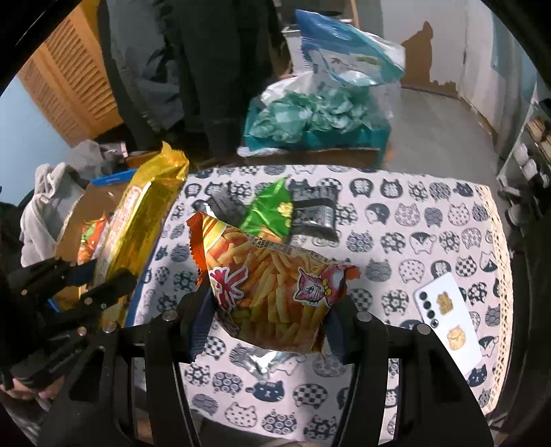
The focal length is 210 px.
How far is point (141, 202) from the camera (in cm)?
14.1
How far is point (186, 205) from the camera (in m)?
0.383
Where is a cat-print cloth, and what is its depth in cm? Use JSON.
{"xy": [408, 230], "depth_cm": 26.9}
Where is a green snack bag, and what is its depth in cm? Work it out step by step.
Location: (270, 210)
Edges: (254, 199), (290, 217)
Span in the image = √((290 − 254)² + (217 − 199)²) = 40 px
Physical span ≈ 5.2 cm
Distance = focal length × physical span ÷ span in the image = 210 × 5.2 ÷ 40 = 27.3 cm
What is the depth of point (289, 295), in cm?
8.5
